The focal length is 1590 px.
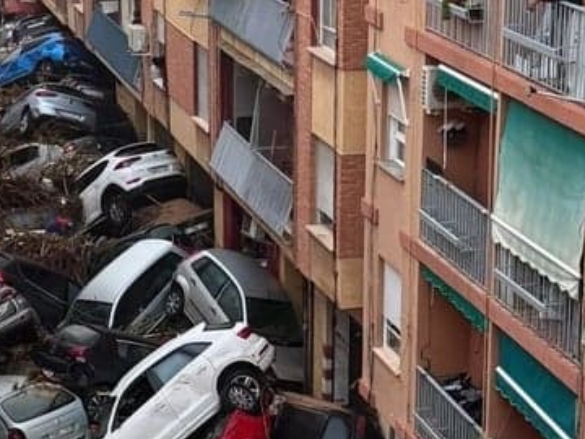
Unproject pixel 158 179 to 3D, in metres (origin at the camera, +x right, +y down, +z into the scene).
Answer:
(-2.75, -0.82, 32.45)

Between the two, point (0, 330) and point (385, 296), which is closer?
point (385, 296)

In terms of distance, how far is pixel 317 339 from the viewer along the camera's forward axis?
2456cm

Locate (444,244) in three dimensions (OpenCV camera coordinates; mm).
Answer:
(1799, 300, 19063)

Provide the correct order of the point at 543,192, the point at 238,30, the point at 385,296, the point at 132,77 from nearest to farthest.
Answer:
the point at 543,192, the point at 385,296, the point at 238,30, the point at 132,77

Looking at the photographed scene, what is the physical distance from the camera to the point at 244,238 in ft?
95.1

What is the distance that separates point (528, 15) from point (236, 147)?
1095 cm

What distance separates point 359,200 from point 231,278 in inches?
159

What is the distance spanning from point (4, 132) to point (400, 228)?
18.6 meters

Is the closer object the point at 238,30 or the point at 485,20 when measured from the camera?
the point at 485,20

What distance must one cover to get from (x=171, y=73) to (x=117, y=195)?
2750 millimetres

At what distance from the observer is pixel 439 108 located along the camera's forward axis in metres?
19.2

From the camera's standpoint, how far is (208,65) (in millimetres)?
28620

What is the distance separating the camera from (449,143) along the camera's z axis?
1950 cm

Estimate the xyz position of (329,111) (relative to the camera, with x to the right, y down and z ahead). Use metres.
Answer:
(0.51, -1.51, 22.34)

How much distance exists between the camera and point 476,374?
65.9 ft

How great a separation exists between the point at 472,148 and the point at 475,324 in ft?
7.60

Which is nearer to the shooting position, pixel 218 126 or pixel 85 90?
pixel 218 126

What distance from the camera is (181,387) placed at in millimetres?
22018

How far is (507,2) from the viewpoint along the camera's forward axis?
55.1ft

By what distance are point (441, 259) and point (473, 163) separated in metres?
1.36

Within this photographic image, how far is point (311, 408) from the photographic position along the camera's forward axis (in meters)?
22.0

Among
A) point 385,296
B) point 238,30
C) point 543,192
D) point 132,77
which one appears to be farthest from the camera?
point 132,77
